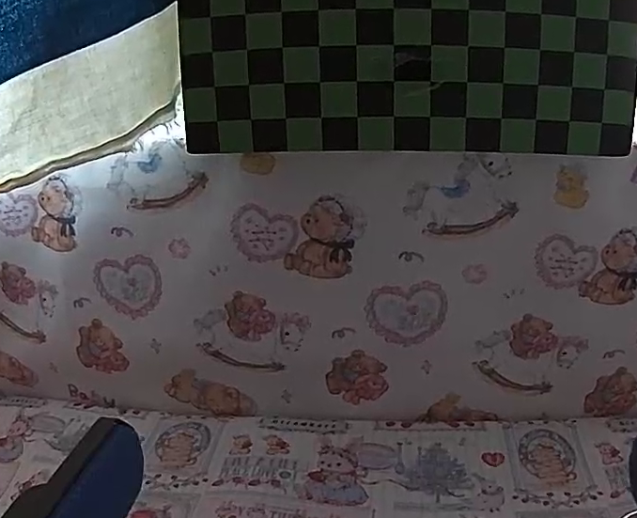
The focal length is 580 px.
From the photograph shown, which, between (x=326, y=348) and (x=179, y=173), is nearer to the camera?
(x=179, y=173)

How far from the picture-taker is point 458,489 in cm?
23.0

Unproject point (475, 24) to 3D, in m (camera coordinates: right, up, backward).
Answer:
(0.054, 0.082, -0.185)

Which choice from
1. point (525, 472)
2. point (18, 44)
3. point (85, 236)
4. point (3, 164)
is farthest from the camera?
point (85, 236)

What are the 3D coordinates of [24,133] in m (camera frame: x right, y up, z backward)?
(-0.118, 0.049, -0.206)

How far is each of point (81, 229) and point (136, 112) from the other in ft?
0.241

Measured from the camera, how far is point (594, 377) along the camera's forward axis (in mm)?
258

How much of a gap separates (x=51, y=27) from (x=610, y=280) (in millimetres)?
256

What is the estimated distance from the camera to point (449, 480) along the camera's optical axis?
0.772ft

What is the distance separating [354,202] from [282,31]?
0.257 feet

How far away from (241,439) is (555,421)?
159mm

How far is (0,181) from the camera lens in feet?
0.710

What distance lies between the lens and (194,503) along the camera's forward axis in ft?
0.740

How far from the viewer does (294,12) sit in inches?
7.50

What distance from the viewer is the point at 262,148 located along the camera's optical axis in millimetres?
214

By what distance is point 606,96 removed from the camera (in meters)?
0.189

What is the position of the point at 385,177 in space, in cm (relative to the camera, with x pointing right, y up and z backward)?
(2.7, 3.3, -23.3)

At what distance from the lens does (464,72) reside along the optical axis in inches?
7.59

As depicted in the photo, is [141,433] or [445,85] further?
[141,433]

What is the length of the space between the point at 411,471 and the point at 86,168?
0.200m

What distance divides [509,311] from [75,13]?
0.728 ft

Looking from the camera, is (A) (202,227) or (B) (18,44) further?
(A) (202,227)

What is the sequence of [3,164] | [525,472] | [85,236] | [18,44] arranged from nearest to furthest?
1. [18,44]
2. [3,164]
3. [525,472]
4. [85,236]
